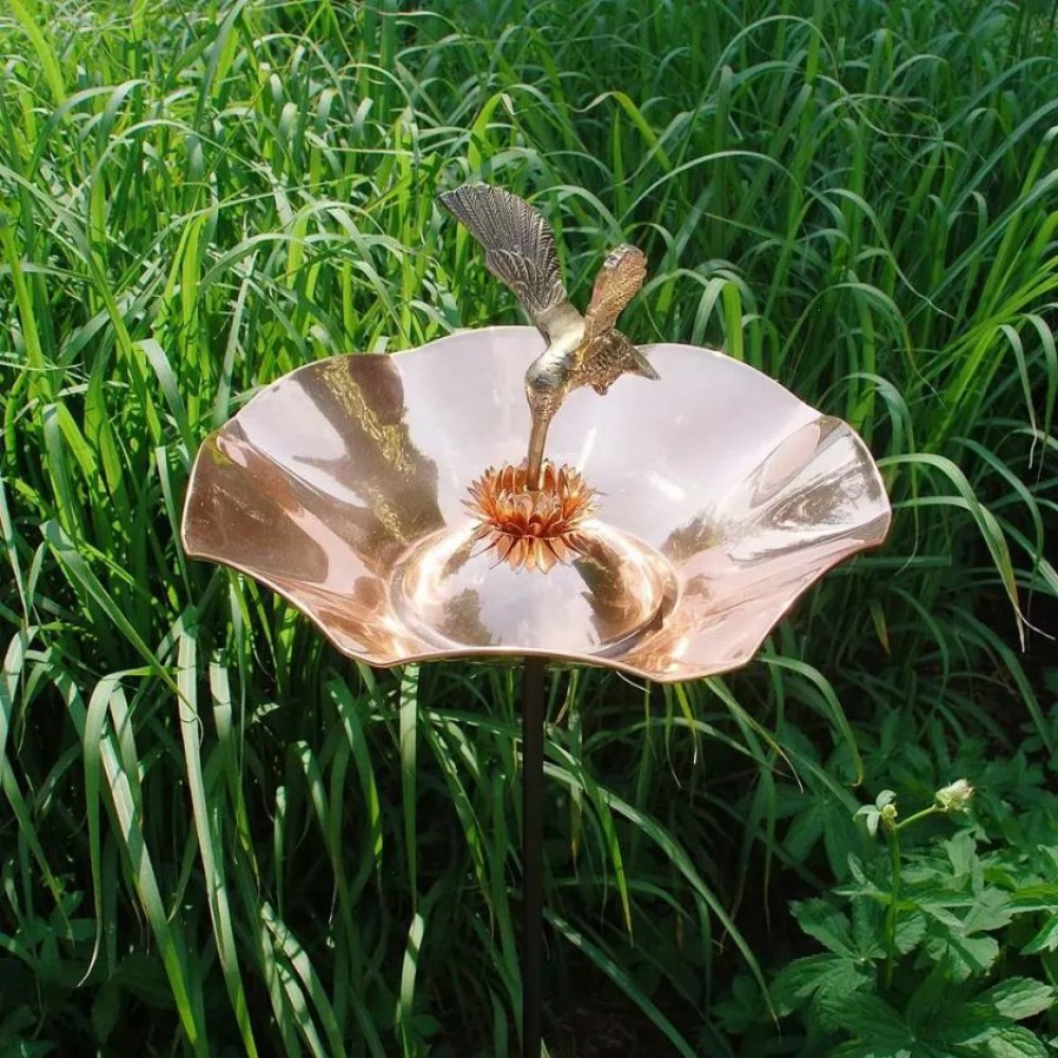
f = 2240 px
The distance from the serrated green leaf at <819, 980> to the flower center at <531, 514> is 0.47 meters.
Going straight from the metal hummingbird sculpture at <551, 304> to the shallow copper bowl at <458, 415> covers 0.17 meters.
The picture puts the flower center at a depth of 1.39 meters.
